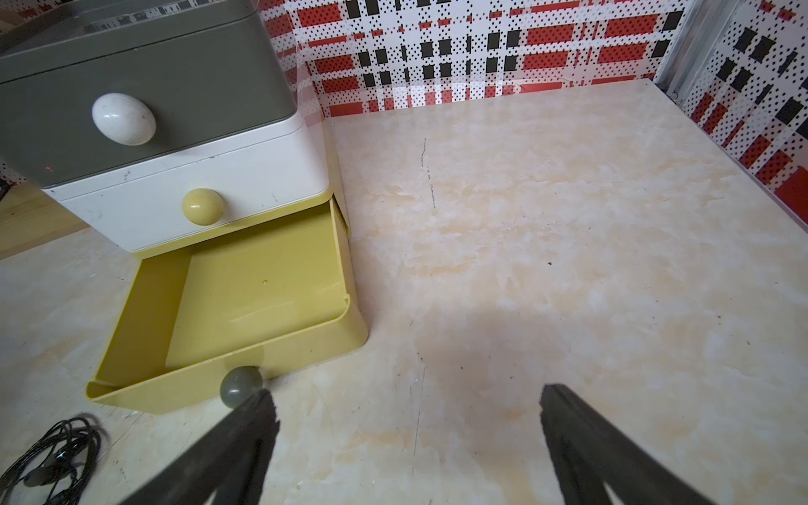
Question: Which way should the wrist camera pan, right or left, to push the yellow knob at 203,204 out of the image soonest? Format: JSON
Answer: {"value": "right"}

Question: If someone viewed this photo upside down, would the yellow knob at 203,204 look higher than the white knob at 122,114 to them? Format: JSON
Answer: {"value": "yes"}

